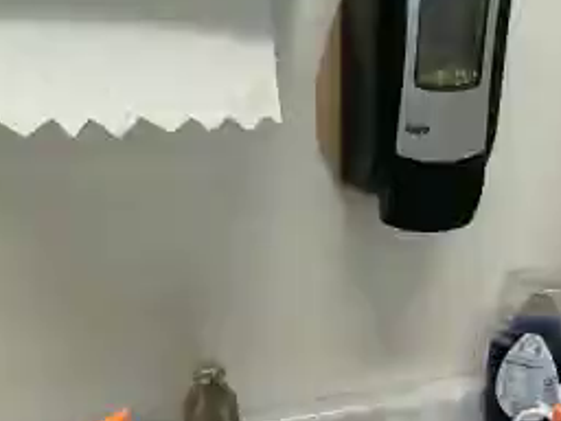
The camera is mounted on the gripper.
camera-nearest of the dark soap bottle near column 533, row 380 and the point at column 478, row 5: the point at column 478, row 5
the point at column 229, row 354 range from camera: 54.0 cm
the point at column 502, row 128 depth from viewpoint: 52.9 cm
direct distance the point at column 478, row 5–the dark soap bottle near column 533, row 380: 36.4 cm
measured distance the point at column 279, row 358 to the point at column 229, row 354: 5.5 cm
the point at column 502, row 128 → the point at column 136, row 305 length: 40.3 cm
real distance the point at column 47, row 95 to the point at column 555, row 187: 49.7 cm
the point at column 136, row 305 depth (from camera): 51.4 cm
